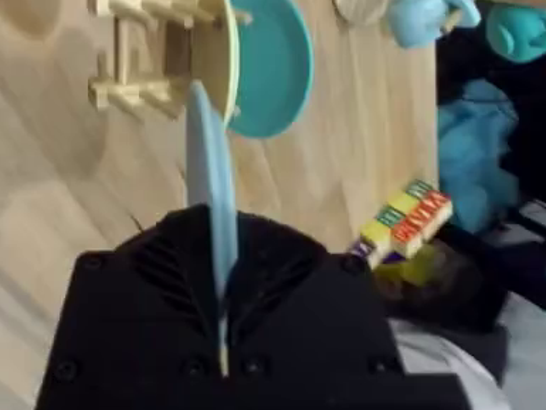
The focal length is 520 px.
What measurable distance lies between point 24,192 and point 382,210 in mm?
499

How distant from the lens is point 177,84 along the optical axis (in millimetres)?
414

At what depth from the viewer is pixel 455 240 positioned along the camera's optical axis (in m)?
1.590

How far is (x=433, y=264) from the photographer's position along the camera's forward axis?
6.771 feet

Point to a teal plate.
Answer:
(274, 57)

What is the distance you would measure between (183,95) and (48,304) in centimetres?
22.1

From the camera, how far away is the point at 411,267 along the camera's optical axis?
201.3 centimetres

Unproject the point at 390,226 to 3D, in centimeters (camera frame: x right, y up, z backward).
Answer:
(15.9, -2.9, -73.1)

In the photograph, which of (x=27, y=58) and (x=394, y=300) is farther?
(x=394, y=300)

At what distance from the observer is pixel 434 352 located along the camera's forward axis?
4.425 feet

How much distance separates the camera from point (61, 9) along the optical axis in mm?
341

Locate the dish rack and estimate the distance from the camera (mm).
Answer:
[146,44], 395 mm

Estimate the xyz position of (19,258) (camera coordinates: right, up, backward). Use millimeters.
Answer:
(-208, -44, -408)

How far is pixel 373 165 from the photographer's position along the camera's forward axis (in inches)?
26.85

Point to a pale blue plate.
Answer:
(210, 183)

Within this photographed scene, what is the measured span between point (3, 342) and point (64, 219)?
0.125 metres

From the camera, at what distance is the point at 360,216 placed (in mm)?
720

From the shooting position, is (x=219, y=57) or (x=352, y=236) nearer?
(x=219, y=57)

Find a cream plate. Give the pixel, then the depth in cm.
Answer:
(216, 39), 33.9 cm

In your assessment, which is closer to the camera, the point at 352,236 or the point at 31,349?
the point at 31,349

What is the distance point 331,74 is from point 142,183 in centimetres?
23.3
